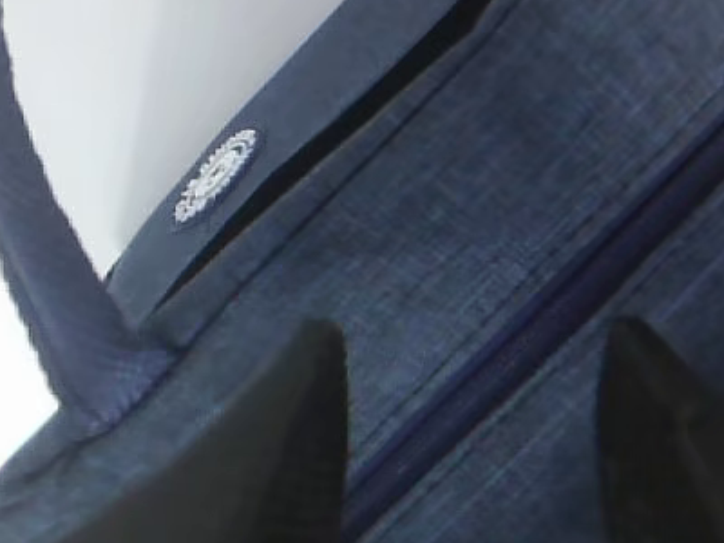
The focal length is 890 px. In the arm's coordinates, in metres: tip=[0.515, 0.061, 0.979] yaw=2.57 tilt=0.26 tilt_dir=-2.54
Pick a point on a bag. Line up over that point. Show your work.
Bag: at (676, 76)
Going straight down, the gripper lands at: (446, 304)
Gap right in the image ≈ 0.040 m
Gap up in the image ≈ 0.043 m
Image right, in the arm's axes = (cos(yaw), sin(yaw)) = (cos(2.57), sin(2.57)) = (-0.841, 0.541)
Image up, in the arm's axes = (-sin(yaw), cos(yaw)) = (-0.541, -0.841)
Move = gap right * image right + gap up * image up = 0.040 * (-0.841, 0.541) + 0.043 * (-0.541, -0.841) = (-0.057, -0.015) m
New position = tip + move = (0.515, 0.061) + (-0.057, -0.015) = (0.458, 0.046) m
Distance to move = sqrt((-0.057)^2 + (-0.015)^2) = 0.059 m
Lined up before moving (within 0.02 m)? 0.059 >= 0.02, so no
